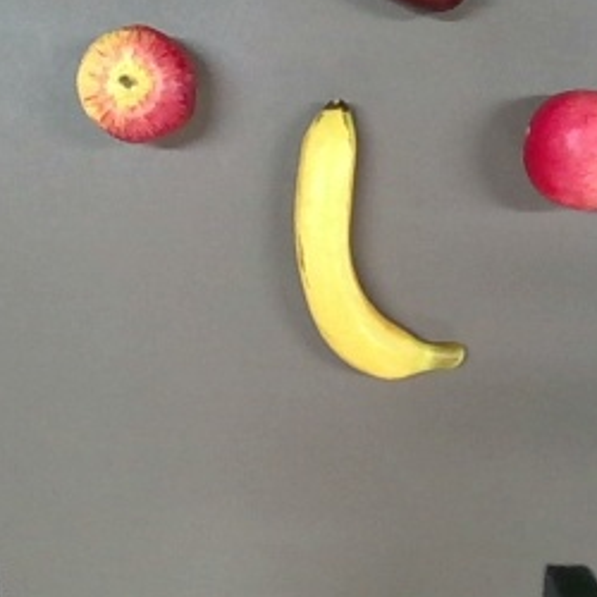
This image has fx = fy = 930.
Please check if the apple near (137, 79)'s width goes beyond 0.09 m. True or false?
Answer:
False.
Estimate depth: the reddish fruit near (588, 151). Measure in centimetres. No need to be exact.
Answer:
I'd say 54 cm.
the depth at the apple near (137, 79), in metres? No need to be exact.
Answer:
That's 0.55 m.
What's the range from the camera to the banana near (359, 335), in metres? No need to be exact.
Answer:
0.60 m.
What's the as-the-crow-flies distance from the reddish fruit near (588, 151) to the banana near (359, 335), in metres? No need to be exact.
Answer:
It comes to 0.18 m.
